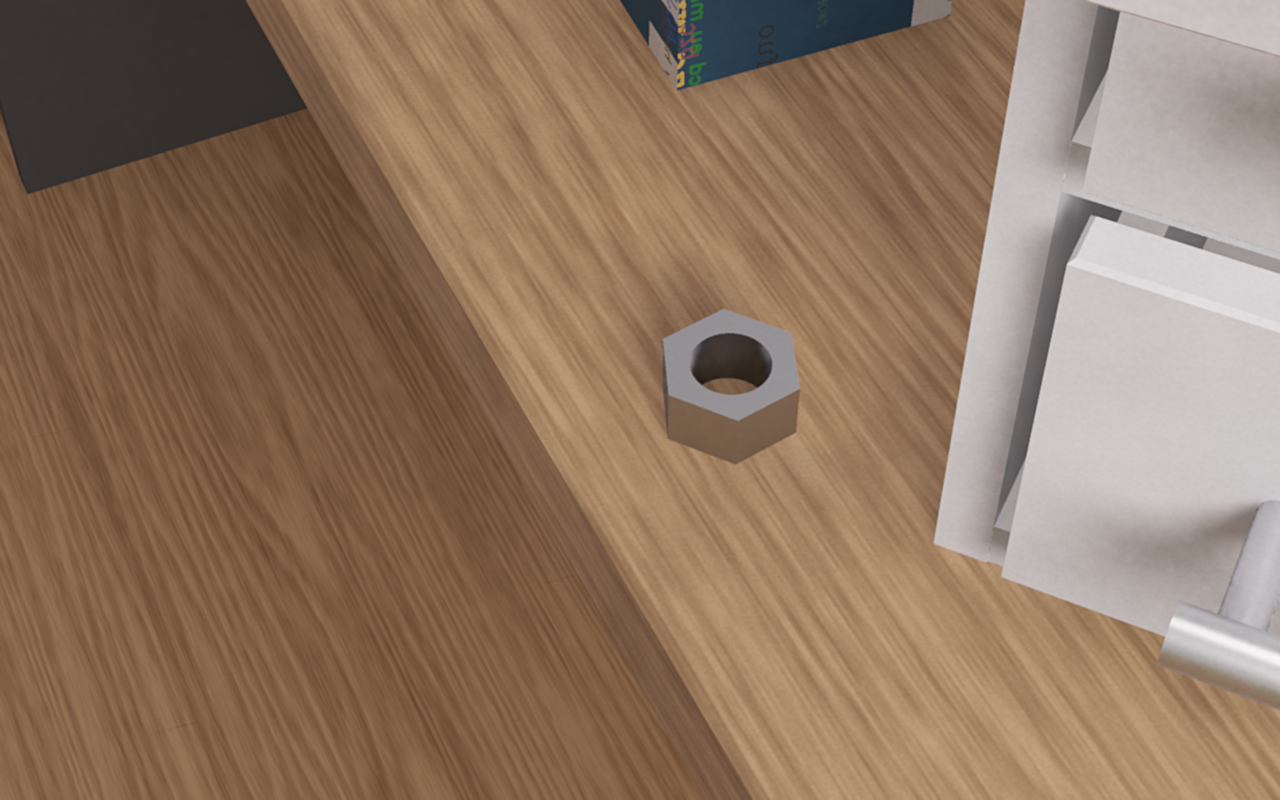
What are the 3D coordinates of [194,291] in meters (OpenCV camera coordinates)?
(-0.264, -0.064, 1.329)

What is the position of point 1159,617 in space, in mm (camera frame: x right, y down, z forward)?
(92, 38, 396)

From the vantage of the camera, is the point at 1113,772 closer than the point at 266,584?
Yes

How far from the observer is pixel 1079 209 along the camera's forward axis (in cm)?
38.0

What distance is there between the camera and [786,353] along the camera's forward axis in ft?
1.451

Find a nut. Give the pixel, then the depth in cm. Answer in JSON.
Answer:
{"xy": [734, 358], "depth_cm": 45.1}

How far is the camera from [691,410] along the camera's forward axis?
435 mm

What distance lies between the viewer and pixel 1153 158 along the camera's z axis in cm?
32.5

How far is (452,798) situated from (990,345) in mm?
765

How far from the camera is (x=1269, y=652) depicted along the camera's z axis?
341 millimetres

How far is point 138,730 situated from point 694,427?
2.483ft

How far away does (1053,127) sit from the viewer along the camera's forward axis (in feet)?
1.128

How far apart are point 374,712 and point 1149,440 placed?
2.675ft

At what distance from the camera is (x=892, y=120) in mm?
507

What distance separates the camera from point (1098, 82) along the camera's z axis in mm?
351

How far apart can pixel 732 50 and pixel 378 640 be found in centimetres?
70.5

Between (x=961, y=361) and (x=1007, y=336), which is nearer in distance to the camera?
(x=1007, y=336)

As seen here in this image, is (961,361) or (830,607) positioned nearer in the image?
(830,607)
